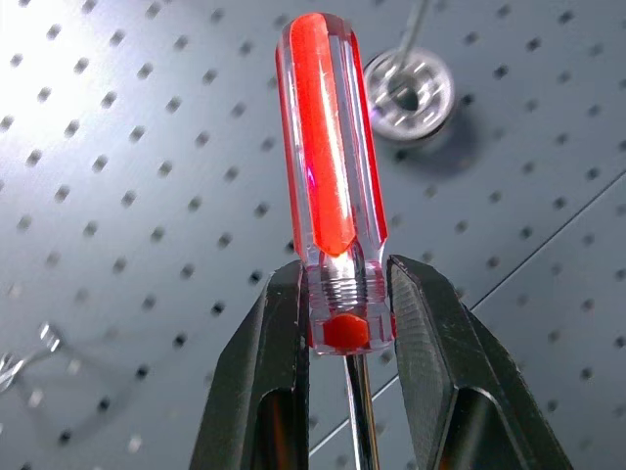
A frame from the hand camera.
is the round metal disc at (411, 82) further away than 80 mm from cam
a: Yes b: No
a: Yes
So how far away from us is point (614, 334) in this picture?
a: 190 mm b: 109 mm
a: 190 mm
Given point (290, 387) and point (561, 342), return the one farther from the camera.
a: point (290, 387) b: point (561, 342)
b: point (561, 342)
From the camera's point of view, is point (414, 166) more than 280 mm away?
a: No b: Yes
a: No
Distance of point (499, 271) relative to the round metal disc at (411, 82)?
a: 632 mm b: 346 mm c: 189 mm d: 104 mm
d: 104 mm
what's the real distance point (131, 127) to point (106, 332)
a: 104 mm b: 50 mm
a: 104 mm
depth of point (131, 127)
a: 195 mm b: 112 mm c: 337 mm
a: 195 mm
